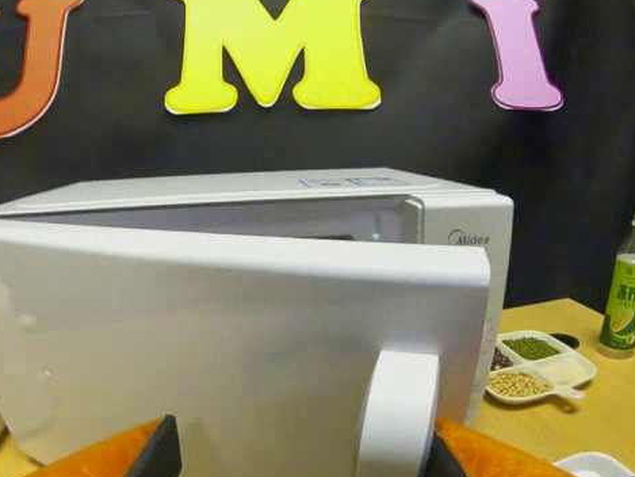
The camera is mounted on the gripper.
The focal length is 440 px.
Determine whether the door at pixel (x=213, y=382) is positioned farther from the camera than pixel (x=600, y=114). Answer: No
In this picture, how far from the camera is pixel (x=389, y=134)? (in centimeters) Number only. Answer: 65
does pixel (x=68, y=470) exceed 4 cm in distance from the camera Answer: Yes
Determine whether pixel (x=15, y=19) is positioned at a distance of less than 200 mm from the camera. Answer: No
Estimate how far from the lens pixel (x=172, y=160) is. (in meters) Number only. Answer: 0.59
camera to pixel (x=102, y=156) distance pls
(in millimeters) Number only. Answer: 554
